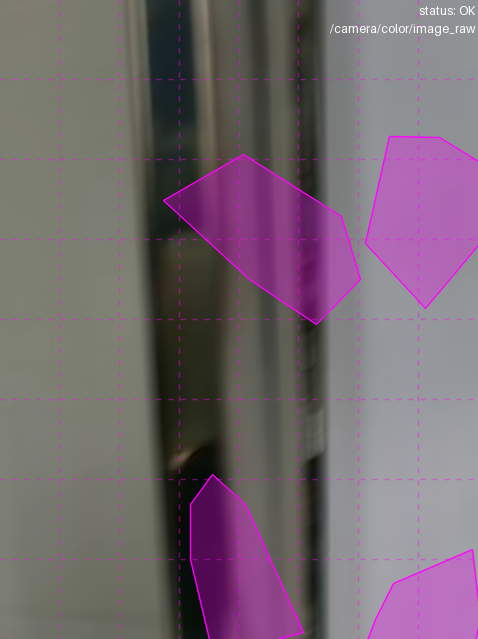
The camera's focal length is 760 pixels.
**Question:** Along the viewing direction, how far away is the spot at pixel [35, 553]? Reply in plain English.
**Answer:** Close to 16.5 centimeters.

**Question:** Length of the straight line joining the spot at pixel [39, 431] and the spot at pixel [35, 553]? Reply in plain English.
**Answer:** It comes to 2.8 centimeters.

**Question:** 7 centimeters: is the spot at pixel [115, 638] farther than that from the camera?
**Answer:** yes

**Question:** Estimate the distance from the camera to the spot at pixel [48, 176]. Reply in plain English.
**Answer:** 15.6 centimeters.

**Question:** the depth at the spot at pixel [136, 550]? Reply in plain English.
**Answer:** The camera is 15.9 centimeters from the spot at pixel [136, 550].

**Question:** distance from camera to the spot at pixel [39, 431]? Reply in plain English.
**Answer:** 16.2 centimeters from the camera.

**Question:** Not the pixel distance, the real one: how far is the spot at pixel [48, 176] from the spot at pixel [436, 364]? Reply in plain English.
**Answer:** Best guess: 8.4 centimeters.

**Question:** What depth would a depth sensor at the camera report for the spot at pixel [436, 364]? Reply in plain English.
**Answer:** Its depth is about 14.2 centimeters.

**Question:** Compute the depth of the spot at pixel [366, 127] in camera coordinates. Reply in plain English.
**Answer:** The camera is 14.2 centimeters from the spot at pixel [366, 127].

